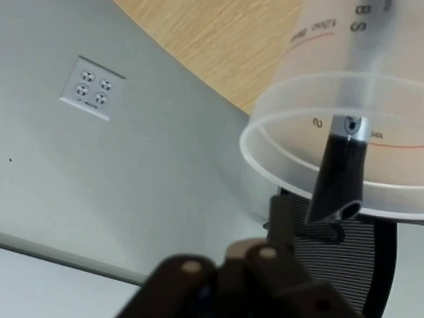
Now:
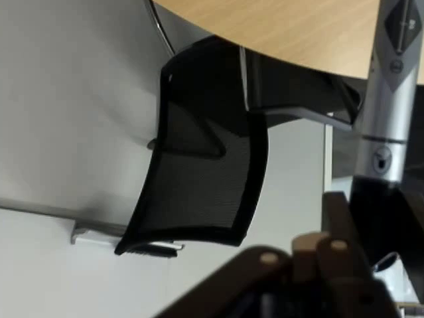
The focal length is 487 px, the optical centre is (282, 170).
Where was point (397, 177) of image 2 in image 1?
moved
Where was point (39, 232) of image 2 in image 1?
hidden
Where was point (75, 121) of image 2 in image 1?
[195, 193]
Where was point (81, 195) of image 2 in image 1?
hidden
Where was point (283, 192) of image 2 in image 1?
[401, 284]
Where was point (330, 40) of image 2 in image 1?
out of view
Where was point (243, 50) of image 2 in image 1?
hidden
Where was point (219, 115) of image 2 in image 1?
hidden
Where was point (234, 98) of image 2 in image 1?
hidden
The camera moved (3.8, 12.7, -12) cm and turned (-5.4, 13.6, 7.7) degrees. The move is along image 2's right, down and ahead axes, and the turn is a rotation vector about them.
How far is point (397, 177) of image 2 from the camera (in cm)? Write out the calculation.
Same point in image 1: it moved, so can't triangulate
Depth by eye: about 16.4 cm
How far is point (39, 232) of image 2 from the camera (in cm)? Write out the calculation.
Same point in image 1: hidden, so can't triangulate
Depth by eye: about 122.2 cm
